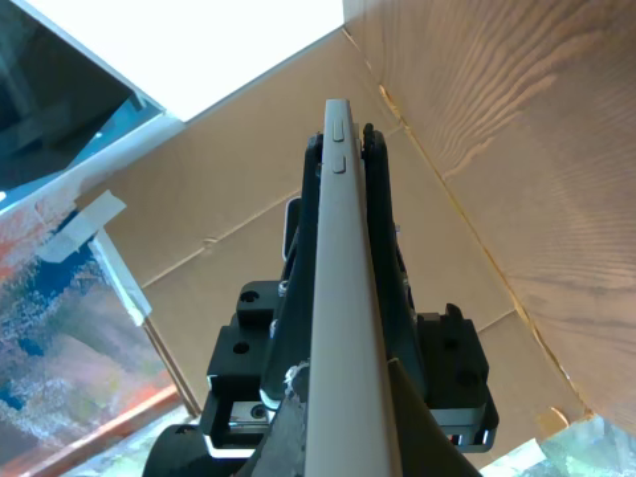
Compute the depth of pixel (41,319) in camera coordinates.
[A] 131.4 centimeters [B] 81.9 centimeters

B

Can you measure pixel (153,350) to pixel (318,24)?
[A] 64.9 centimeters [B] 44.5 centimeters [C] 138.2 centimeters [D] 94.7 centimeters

A

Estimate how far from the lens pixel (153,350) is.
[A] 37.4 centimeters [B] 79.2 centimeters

B

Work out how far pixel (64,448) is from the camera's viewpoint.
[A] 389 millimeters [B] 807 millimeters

B

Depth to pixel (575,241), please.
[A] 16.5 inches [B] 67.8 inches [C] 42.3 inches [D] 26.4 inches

A

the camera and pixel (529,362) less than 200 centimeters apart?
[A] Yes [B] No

A

